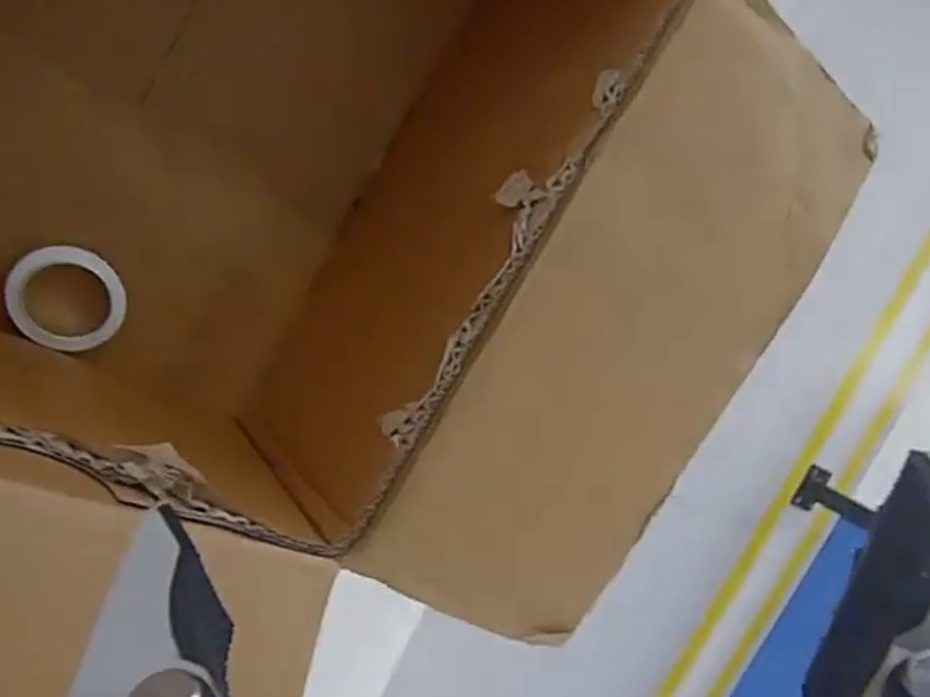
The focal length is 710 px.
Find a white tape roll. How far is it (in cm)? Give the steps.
Position in the image: (45, 258)
Edges: (65, 246), (65, 351)
Apparent size = 351 - 246 = 105 px
Actual size ~ 4.8 cm
Depth = focal length * actual size / apparent size = 710 * 4.8 / 105 = 32.5 cm
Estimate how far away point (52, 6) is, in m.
0.285
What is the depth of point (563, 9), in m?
0.327
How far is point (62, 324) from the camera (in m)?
0.323
